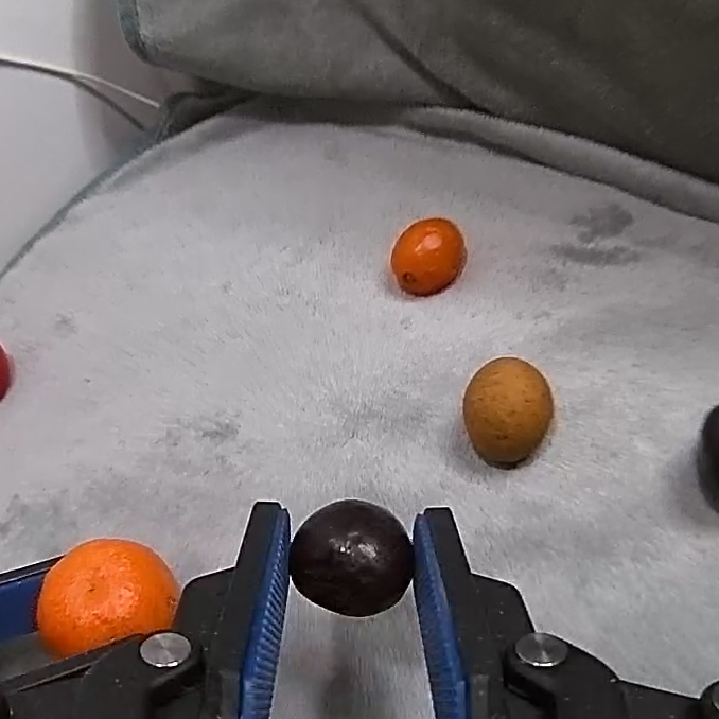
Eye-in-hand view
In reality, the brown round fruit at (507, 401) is twenty-four millimetres wide.
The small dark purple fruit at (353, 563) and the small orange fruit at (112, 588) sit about sixty-one millimetres from each other.
